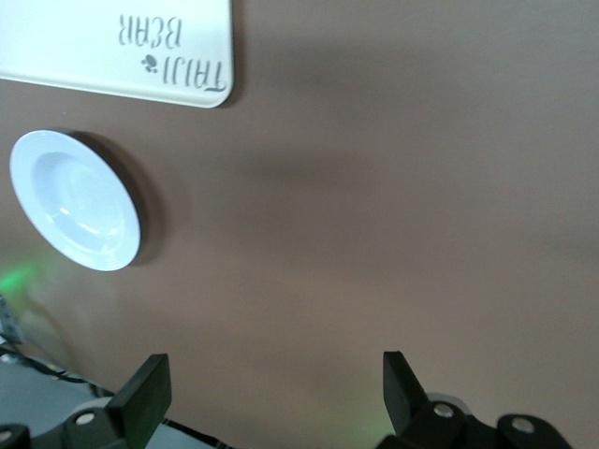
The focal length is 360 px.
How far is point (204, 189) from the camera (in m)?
0.465
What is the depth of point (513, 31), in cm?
28.8
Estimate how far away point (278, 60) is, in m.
0.359
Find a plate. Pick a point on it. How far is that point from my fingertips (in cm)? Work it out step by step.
Where the fingertips would meet: at (277, 357), depth ≈ 16.4 cm
Plate: at (71, 195), depth ≈ 54.3 cm
Ahead = object depth - fingertip depth = 54.3 - 16.4 = 37.9 cm
Right of the fingertips ≈ -33.7 cm
Down from the fingertips ≈ -10.5 cm
Total distance = √(ahead² + right² + down²) = √(37.9² + (-33.7)² + (-10.5)²) = 51.8 cm
